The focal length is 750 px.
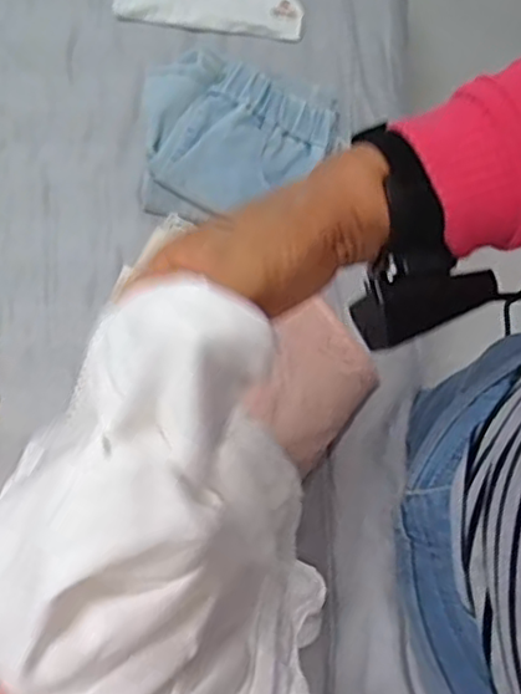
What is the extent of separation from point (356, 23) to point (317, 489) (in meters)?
0.547

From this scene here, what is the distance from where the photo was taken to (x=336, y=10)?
88.1cm

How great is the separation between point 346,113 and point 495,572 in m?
0.657

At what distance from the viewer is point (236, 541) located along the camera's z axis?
0.513 metres

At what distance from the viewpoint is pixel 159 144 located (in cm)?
77.8

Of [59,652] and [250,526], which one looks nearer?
[59,652]

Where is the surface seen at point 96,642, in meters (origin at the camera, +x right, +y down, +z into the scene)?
(-0.073, 0.131, 0.338)

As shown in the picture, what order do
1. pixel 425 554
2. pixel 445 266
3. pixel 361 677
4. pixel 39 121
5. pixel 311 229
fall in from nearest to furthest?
1. pixel 311 229
2. pixel 445 266
3. pixel 425 554
4. pixel 361 677
5. pixel 39 121

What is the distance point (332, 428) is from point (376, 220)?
1.447 feet

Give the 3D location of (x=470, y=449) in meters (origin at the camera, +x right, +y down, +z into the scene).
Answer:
(0.126, 0.061, 0.461)

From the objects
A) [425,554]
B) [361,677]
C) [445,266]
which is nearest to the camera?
[445,266]

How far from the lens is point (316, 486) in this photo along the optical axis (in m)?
0.789

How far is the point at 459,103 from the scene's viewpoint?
359 millimetres

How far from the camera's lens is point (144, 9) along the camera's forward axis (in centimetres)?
87.4

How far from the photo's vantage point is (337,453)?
0.806 meters

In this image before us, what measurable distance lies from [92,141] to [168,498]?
0.637 m

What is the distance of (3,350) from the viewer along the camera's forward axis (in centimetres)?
79.3

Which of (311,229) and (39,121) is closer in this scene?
(311,229)

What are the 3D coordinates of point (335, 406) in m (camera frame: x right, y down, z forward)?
(0.074, 0.058, 0.762)

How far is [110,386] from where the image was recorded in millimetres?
318

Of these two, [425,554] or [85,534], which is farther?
[425,554]

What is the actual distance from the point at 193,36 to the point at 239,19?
0.064 m

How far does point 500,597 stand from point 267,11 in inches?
29.43
